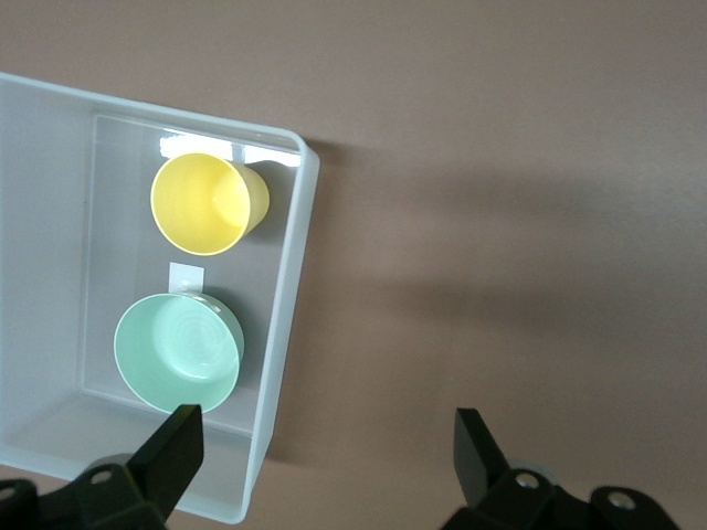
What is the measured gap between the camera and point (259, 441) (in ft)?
1.173

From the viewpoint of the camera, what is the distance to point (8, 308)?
1.187ft

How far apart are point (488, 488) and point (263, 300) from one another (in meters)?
0.333

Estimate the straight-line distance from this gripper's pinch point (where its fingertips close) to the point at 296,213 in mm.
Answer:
175

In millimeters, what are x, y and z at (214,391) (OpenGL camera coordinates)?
(-139, -119, -417)

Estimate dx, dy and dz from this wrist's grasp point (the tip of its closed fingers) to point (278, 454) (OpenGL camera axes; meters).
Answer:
(-0.073, -0.135, -0.290)

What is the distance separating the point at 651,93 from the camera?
1.122 ft

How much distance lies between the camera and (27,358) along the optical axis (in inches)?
15.44

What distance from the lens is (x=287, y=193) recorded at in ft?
1.288

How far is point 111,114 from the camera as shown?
0.394 metres

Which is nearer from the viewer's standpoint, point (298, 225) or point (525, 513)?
point (525, 513)

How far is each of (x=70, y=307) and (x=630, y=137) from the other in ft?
1.781

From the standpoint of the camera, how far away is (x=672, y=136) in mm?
347

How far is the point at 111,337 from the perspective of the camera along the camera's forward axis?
0.447 m

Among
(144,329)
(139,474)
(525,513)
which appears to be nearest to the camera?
(525,513)

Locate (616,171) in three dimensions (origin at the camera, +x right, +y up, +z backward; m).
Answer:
(0.218, 0.082, -0.357)

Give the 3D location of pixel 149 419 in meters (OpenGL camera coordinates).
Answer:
(-0.220, -0.159, -0.451)

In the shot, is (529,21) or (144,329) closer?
(529,21)

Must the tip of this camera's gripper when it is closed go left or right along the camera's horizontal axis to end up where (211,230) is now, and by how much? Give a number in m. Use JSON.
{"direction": "left", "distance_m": 0.116}

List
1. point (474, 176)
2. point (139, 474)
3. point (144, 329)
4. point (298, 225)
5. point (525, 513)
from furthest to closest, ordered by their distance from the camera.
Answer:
point (144, 329), point (474, 176), point (298, 225), point (139, 474), point (525, 513)

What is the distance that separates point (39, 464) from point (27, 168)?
0.836 feet

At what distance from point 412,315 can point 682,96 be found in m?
0.283

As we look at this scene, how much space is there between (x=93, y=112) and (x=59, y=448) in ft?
1.026

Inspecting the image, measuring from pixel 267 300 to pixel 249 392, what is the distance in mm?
103

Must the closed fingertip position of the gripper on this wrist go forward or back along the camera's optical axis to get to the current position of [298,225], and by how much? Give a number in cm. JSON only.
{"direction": "forward", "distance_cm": 15.9}

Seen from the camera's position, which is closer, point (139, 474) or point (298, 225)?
point (139, 474)

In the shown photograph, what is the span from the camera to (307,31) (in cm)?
36.1
